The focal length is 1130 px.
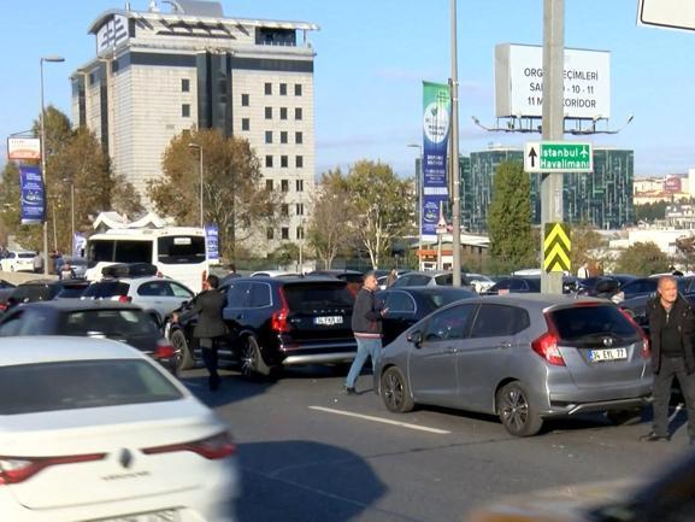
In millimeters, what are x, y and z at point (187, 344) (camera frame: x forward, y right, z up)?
(20816, -2920, -1516)

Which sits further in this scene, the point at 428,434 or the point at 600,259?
the point at 600,259

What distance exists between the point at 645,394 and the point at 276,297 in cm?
747

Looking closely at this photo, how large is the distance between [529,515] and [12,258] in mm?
78721

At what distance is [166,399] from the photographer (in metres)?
7.32

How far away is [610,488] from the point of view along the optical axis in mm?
4893

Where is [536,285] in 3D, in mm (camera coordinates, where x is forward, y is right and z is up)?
(33016, 5529, -705)

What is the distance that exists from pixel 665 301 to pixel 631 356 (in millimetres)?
1115

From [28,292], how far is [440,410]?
21870mm

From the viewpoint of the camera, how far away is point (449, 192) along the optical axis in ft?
113

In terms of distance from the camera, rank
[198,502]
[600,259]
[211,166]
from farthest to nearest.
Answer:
[211,166]
[600,259]
[198,502]

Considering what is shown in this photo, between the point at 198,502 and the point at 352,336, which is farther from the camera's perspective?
the point at 352,336

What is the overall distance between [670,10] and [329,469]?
18.5ft

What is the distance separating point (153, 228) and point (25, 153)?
1467cm

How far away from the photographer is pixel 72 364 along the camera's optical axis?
24.5ft

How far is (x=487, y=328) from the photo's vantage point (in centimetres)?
1308

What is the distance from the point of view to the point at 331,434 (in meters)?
13.0

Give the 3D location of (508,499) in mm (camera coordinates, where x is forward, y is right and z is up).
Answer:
(4858, 694, -1025)

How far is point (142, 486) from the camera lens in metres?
6.51

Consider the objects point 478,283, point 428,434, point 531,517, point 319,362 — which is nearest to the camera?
point 531,517

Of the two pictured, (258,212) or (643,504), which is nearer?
(643,504)

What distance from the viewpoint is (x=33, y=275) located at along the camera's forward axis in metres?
62.2

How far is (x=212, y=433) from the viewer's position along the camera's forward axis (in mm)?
6970
